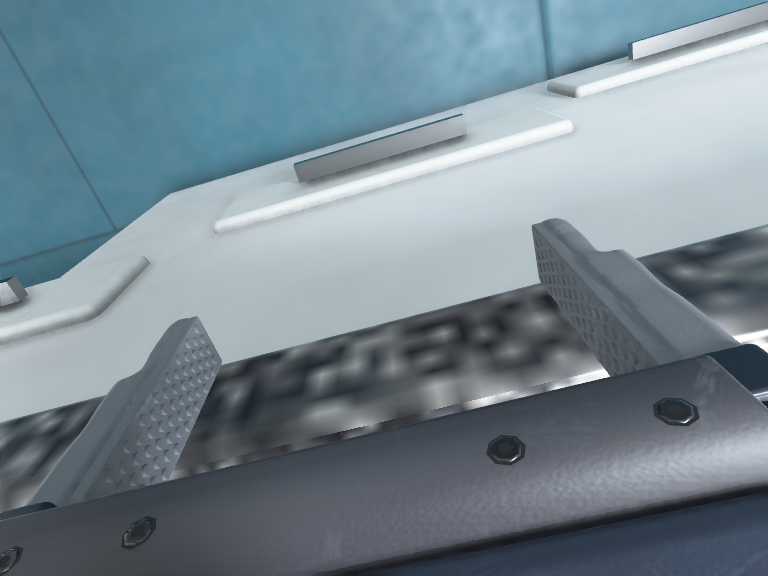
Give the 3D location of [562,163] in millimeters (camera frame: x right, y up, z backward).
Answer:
(185, 129, -489)

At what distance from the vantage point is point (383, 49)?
924 millimetres

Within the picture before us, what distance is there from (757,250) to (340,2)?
0.913 metres

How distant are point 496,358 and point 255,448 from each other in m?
0.086

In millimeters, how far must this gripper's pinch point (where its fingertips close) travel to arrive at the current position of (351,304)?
194

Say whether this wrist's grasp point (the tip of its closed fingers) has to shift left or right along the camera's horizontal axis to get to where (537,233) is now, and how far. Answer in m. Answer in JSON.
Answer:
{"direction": "right", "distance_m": 0.051}

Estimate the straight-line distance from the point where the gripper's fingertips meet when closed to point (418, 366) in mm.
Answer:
31

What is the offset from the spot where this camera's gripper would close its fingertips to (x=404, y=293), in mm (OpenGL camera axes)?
(20, -1, -185)

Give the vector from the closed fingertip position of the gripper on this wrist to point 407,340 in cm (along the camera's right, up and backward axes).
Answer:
(1.5, -1.7, -2.5)

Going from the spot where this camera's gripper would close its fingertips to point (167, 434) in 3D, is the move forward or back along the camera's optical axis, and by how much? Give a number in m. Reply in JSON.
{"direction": "back", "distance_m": 0.032}

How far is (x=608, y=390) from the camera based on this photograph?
0.206 feet

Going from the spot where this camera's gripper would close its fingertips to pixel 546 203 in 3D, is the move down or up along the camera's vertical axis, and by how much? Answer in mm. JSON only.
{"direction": "up", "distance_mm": 76}

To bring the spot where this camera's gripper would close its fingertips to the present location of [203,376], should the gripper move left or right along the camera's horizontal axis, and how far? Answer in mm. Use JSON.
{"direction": "left", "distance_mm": 52}

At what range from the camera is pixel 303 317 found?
1.155ft

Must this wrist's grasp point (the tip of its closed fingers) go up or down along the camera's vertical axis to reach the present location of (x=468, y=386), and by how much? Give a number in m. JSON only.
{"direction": "down", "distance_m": 0.029}

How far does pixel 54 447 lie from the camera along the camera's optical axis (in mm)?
184

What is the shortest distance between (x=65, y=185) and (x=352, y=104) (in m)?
0.648

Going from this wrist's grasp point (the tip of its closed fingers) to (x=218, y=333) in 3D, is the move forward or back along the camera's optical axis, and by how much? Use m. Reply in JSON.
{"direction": "forward", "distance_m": 0.212}

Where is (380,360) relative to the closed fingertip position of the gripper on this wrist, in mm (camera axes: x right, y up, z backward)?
(4, -24, -18)

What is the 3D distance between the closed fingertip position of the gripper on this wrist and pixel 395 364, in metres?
0.030
